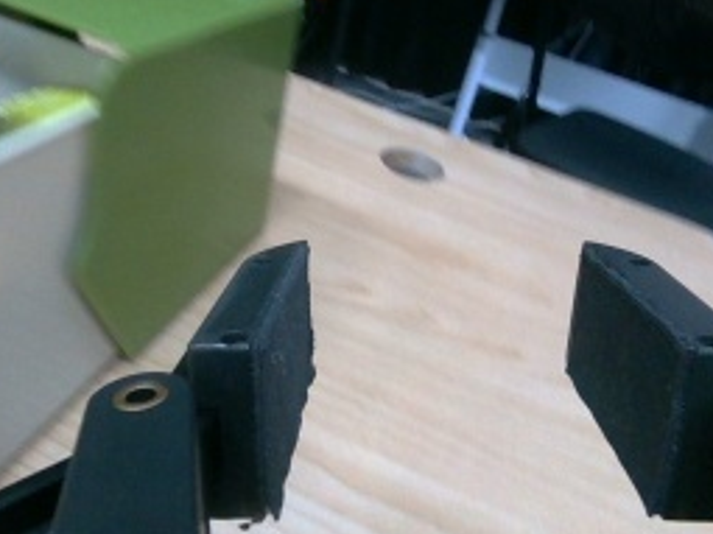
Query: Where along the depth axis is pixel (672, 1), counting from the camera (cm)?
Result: Roughly 79.3 cm
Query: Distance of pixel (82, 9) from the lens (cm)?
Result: Roughly 20.1 cm
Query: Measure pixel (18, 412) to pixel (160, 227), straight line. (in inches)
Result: Roughly 3.1 in
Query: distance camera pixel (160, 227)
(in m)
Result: Roughly 0.232 m
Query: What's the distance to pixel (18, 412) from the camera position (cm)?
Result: Roughly 19.8 cm
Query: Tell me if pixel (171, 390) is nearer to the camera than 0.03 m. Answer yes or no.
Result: No
